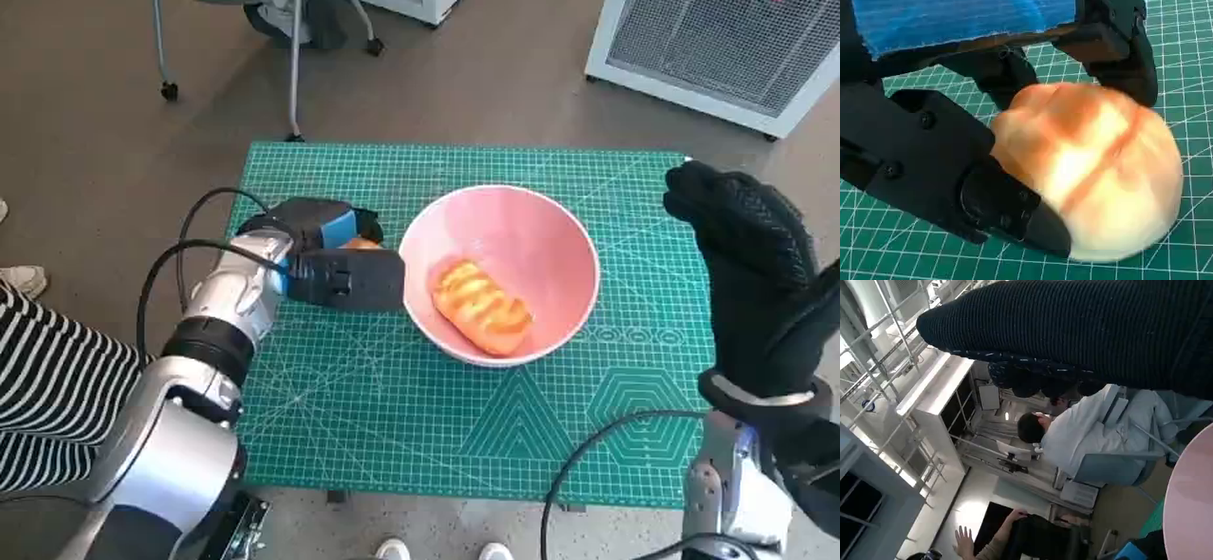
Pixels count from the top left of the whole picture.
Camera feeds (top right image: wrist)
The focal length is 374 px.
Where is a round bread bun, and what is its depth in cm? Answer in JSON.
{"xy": [1090, 173], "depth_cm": 12.3}
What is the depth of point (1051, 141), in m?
0.125
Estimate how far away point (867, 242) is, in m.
0.171
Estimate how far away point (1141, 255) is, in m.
0.138
